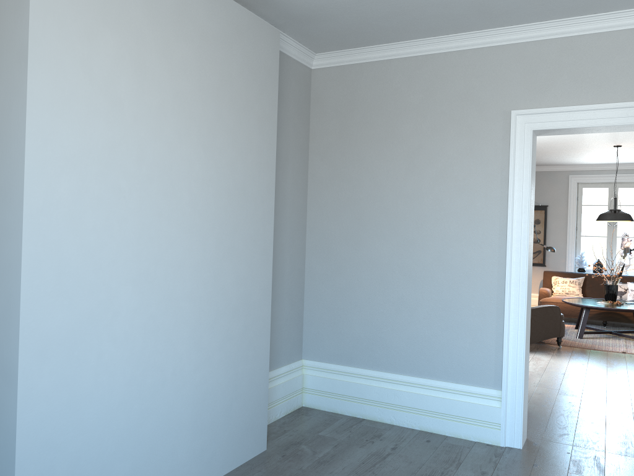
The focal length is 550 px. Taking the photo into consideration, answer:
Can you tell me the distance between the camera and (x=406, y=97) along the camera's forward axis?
13.0 feet

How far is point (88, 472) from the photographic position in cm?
224

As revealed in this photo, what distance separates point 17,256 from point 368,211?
8.53 feet

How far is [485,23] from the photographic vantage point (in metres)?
3.54

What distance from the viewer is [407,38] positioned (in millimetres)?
3852

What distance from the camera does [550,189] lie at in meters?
10.2

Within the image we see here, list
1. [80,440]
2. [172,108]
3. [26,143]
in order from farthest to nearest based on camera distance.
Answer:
[172,108]
[80,440]
[26,143]

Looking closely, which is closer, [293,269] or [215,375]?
[215,375]

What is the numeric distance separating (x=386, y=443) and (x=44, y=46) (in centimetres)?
296

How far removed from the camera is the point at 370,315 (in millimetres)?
4085

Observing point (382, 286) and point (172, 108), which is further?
point (382, 286)

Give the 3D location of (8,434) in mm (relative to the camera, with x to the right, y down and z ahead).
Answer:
(-1110, 719, 1978)

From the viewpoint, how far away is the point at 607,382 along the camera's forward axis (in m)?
5.34

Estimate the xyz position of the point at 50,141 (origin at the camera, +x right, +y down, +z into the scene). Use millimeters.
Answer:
(-992, -345, 2043)

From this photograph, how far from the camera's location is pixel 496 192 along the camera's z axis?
3.67m

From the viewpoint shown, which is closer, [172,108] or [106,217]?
[106,217]

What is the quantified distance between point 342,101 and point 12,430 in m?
3.11

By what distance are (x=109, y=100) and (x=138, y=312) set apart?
0.92 meters

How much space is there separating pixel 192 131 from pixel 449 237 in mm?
1960

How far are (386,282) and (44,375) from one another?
2.51 m

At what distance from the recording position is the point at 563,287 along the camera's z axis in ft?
30.4

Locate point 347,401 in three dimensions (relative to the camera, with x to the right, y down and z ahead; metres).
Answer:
(0.23, 1.26, 4.12)

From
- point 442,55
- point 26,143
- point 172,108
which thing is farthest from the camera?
point 442,55
